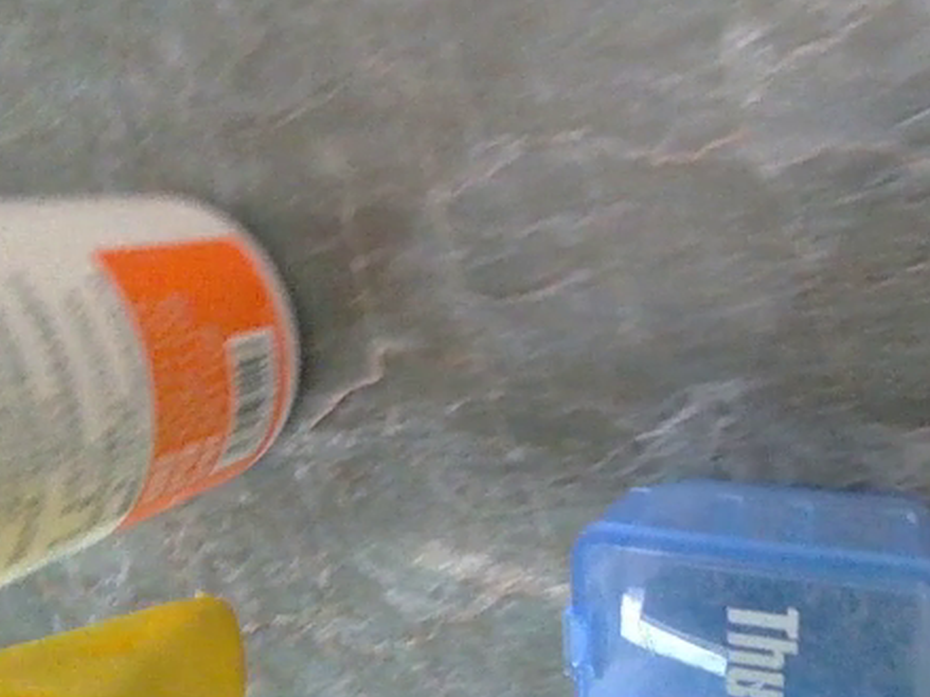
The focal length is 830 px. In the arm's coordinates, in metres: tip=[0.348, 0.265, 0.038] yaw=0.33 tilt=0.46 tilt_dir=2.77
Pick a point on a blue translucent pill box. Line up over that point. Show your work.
Blue translucent pill box: pixel (770, 664)
Spot straight below the gripper: (590, 639)
Error right in the picture ~ 0.021 m
Error up in the picture ~ 0.003 m
Picture right, in the arm's axes = (cos(yaw), sin(yaw)) = (cos(0.33), sin(0.33)) = (0.946, 0.324)
Picture up, in the arm's axes = (-sin(yaw), cos(yaw)) = (-0.324, 0.946)
Move = error right * picture right + error up * picture up = 0.021 * (0.946, 0.324) + 0.003 * (-0.324, 0.946) = (0.019, 0.010) m
Target = tip + move = (0.348, 0.265) + (0.019, 0.010) = (0.367, 0.275) m
Distance to move = sqrt(0.019**2 + 0.010**2) = 0.021 m
Lined up before the move (within 0.02 m)? 0.021 >= 0.02, so no
